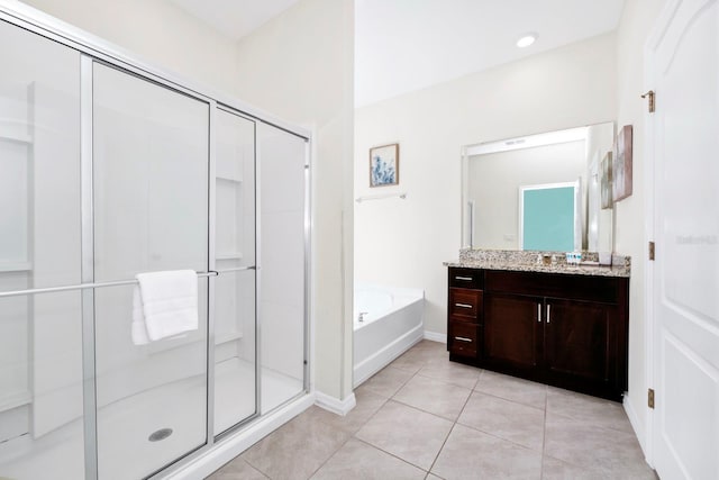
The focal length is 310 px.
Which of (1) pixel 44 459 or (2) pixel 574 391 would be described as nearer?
(1) pixel 44 459

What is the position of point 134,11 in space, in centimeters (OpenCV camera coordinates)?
(-146, -148, 201)

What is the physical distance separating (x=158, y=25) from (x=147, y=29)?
96mm

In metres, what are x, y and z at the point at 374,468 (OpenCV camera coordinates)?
(0.07, 1.10, 1.49)

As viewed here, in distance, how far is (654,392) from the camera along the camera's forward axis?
1488mm

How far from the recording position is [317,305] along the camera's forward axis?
2.09m

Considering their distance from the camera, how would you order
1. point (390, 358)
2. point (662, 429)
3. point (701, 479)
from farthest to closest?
point (390, 358) → point (662, 429) → point (701, 479)

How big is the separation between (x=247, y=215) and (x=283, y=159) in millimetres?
456

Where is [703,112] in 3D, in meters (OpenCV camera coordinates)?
(1.17, -0.43, 1.05)

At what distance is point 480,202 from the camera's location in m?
3.02

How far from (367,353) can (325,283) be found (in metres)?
0.79

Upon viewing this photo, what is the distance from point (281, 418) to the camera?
71.9 inches

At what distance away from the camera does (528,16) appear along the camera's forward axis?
2.28m

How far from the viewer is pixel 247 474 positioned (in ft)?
4.73

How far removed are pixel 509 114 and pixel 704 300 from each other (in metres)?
2.29

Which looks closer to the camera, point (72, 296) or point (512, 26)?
point (72, 296)

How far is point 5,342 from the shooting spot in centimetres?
140

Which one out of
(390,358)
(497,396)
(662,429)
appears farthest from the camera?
(390,358)

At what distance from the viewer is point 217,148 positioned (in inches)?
65.6

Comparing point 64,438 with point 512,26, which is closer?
point 64,438

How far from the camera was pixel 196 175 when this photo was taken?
164cm

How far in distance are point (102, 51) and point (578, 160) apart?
3.16 metres

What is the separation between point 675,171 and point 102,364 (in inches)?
112
